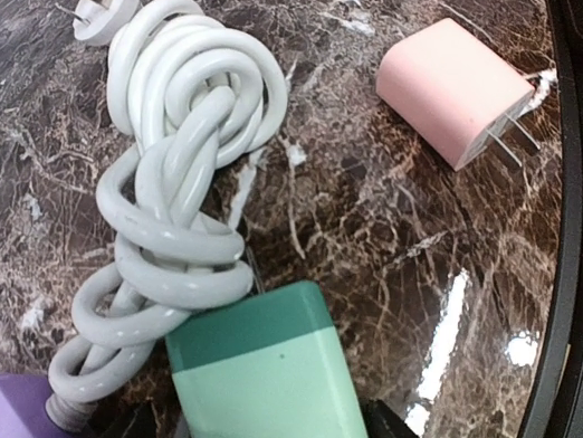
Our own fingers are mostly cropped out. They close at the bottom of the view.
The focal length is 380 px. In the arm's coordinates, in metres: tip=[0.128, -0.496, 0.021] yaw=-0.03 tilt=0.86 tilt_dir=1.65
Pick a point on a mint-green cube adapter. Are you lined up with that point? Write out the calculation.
Mint-green cube adapter: pixel (263, 379)
Spot straight below the gripper: (261, 422)
Offset right in the image ≈ 0.003 m
Offset up in the image ≈ 0.012 m
Image right, in the arm's axes = (cos(yaw), sin(yaw)) = (cos(-0.03), sin(-0.03)) = (1.000, -0.030)
Image up, in the arm's axes = (-sin(yaw), cos(yaw)) = (0.030, 1.000)
Move = offset right × image right + offset up × image up = 0.003 × (1.000, -0.030) + 0.012 × (0.030, 1.000) = (0.003, 0.012) m
Target = tip + move = (0.128, -0.496) + (0.003, 0.012) = (0.131, -0.484) m
Length of the move = √(0.003² + 0.012²) = 0.012 m
Lined up (within 0.02 m)? 0.012 < 0.02, so yes
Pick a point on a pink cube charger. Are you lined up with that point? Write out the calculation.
Pink cube charger: pixel (458, 94)
Spot straight below the gripper: (261, 422)
Offset right in the image ≈ 0.066 m
Offset up in the image ≈ 0.088 m
Image right, in the arm's axes = (cos(yaw), sin(yaw)) = (cos(-0.03), sin(-0.03)) = (1.000, -0.030)
Image up, in the arm's axes = (-sin(yaw), cos(yaw)) = (0.030, 1.000)
Move = offset right × image right + offset up × image up = 0.066 × (1.000, -0.030) + 0.088 × (0.030, 1.000) = (0.069, 0.086) m
Target = tip + move = (0.128, -0.496) + (0.069, 0.086) = (0.197, -0.410) m
Length of the move = √(0.069² + 0.086²) = 0.110 m
Lined up (within 0.02 m)? 0.110 ≥ 0.02, so no
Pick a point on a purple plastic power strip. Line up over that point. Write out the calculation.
Purple plastic power strip: pixel (5, 436)
Spot straight below the gripper: (261, 422)
Offset right in the image ≈ -0.068 m
Offset up in the image ≈ -0.010 m
Image right, in the arm's axes = (cos(yaw), sin(yaw)) = (cos(-0.03), sin(-0.03)) = (1.000, -0.030)
Image up, in the arm's axes = (-sin(yaw), cos(yaw)) = (0.030, 1.000)
Move = offset right × image right + offset up × image up = -0.068 × (1.000, -0.030) + (-0.010) × (0.030, 1.000) = (-0.068, -0.008) m
Target = tip + move = (0.128, -0.496) + (-0.068, -0.008) = (0.060, -0.504) m
Length of the move = √((-0.068)² + (-0.008)²) = 0.068 m
Already lined up (within 0.02 m)? 0.068 ≥ 0.02, so no
